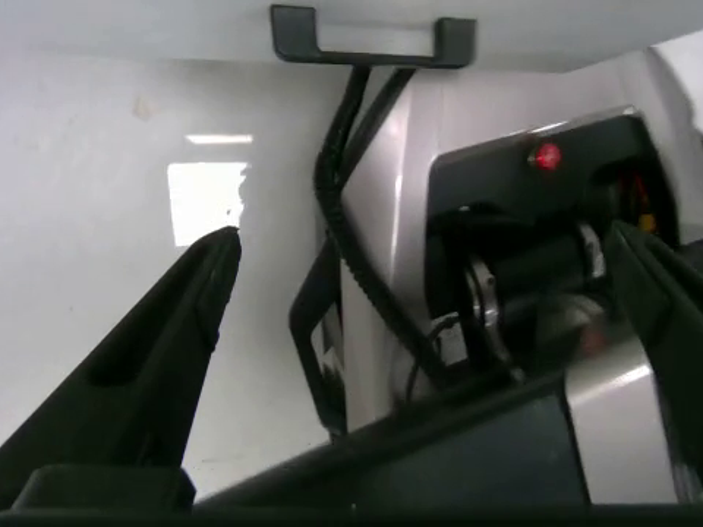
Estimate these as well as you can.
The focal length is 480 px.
What is the depth value of the surface at (31, 210)? Tell me briefly.

In this image, the depth of the surface at (31, 210) is roughly 59 cm.

How far into the scene is the surface at (37, 363), counting from the camera? Tell me briefly.

The camera is separated from the surface at (37, 363) by 63 cm.

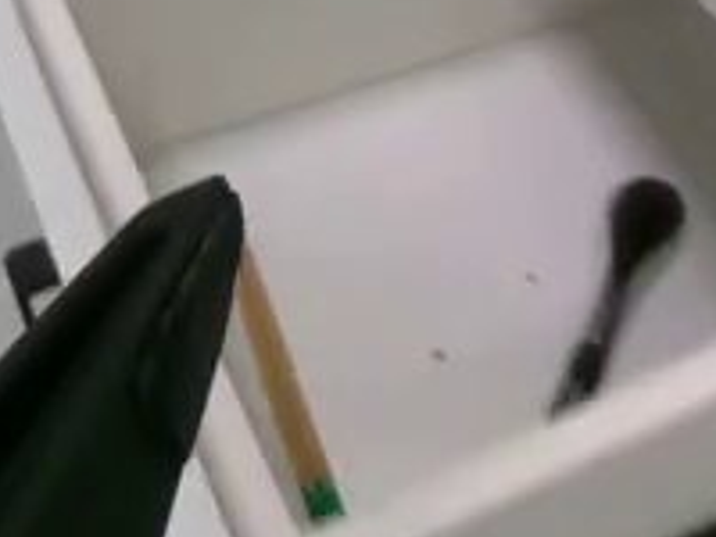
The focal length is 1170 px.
What is the depth value of the surface at (356, 460)? Tell me briefly.

In this image, the depth of the surface at (356, 460) is roughly 52 cm.

How far into the scene is the surface at (560, 191), counting from the camera? Tell me briefly.

The camera is separated from the surface at (560, 191) by 59 cm.

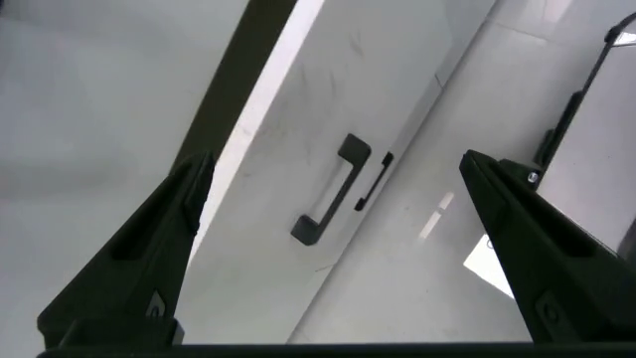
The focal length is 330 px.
What is the depth value of the surface at (453, 260)? Tell me briefly.

In this image, the depth of the surface at (453, 260) is roughly 62 cm.

How far into the scene is the surface at (570, 93), counting from the camera? Tell me briefly.

The camera is separated from the surface at (570, 93) by 55 cm.

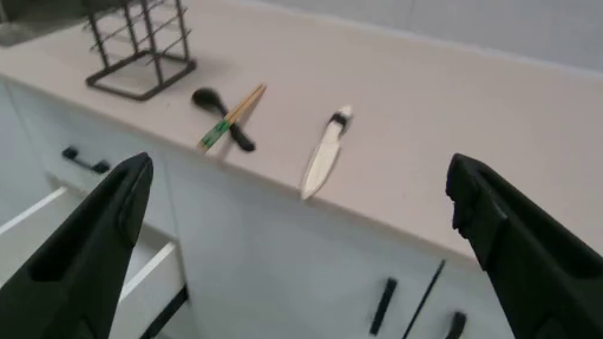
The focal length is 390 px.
What is the depth value of the surface at (38, 132)? Tell me briefly.

In this image, the depth of the surface at (38, 132) is roughly 69 cm.

How far into the scene is the surface at (458, 87), counting from the camera? Tell me briefly.

The camera is separated from the surface at (458, 87) by 68 cm.

